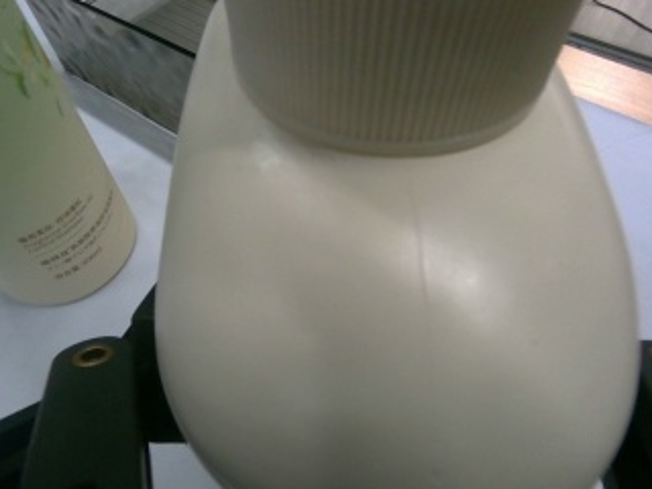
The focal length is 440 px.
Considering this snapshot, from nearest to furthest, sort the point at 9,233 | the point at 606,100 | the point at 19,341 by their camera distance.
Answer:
the point at 9,233 → the point at 19,341 → the point at 606,100

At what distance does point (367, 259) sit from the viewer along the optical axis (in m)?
0.06

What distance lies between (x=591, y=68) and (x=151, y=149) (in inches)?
14.25

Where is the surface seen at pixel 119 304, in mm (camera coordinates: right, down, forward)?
(-109, 32, 228)

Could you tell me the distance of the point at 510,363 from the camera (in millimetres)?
60

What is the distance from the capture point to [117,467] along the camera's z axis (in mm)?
54

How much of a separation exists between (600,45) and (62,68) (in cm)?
160.4

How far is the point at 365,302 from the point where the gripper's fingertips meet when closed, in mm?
51

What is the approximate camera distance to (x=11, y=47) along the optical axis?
0.458 ft

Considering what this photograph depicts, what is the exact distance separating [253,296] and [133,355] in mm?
28

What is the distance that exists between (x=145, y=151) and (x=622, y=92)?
37.1cm

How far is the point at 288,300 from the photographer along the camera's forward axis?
6.3 centimetres

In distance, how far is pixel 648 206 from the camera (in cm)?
27.5

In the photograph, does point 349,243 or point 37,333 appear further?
point 37,333

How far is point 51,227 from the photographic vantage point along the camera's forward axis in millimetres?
183

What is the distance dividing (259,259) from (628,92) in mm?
411

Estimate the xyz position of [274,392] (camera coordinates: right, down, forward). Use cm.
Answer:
(-0.7, 2.0, 6.1)

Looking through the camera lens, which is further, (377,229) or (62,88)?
(62,88)

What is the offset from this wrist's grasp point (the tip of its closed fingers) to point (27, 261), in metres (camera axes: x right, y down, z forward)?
(-0.136, 0.001, 0.076)

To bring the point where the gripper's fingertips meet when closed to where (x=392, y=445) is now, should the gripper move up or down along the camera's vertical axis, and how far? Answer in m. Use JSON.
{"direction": "down", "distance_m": 0.020}

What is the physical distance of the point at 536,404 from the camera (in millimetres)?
60

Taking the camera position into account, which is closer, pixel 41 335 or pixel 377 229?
pixel 377 229

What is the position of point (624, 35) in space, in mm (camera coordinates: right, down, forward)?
(963, -675, 1453)

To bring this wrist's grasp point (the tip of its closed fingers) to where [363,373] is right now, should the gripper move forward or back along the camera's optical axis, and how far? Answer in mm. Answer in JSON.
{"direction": "back", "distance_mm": 53}

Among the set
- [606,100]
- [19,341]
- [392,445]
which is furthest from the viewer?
[606,100]

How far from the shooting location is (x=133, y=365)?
72mm

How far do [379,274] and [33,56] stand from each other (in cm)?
15.9
